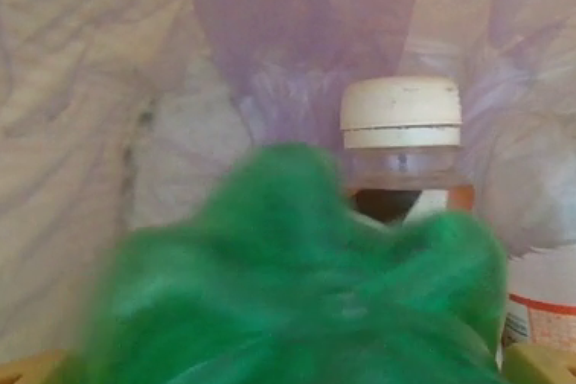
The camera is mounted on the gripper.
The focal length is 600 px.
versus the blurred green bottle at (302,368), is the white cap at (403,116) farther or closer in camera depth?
farther
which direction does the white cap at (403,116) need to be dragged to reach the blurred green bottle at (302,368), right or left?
left
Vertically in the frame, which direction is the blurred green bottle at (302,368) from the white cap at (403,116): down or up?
down
